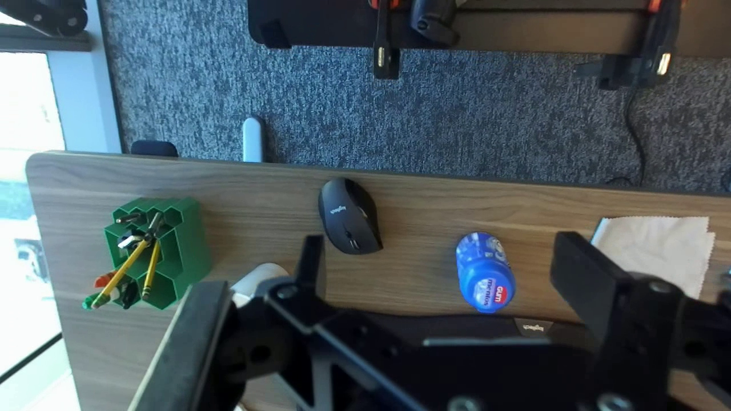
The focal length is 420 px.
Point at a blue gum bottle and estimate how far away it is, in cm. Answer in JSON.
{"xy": [485, 274], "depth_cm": 42.2}
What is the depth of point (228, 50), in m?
1.219
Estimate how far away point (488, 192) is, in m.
0.494
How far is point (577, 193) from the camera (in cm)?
47.7
